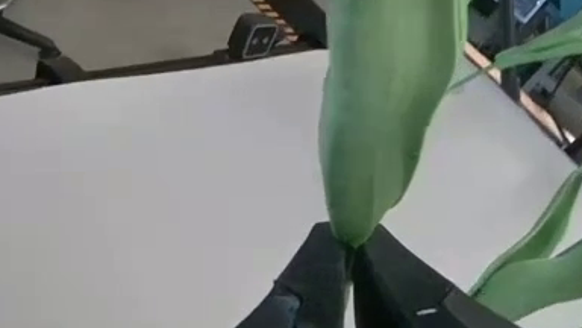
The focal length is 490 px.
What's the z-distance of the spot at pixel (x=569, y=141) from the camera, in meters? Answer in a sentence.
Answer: The camera sees the spot at pixel (x=569, y=141) at a depth of 0.835 meters.
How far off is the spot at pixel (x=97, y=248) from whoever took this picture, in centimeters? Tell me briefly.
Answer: The spot at pixel (x=97, y=248) sits 34.0 centimeters from the camera.
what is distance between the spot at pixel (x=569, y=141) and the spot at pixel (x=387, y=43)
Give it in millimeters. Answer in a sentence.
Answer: Measured in 3D, the distance from the spot at pixel (x=569, y=141) to the spot at pixel (x=387, y=43) is 881 millimeters.
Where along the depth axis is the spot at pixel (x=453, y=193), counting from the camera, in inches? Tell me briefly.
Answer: The depth of the spot at pixel (x=453, y=193) is 23.4 inches.
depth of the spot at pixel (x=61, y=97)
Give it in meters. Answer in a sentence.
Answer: The distance from the camera to the spot at pixel (x=61, y=97) is 0.414 meters.
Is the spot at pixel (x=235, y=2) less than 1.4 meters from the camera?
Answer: no
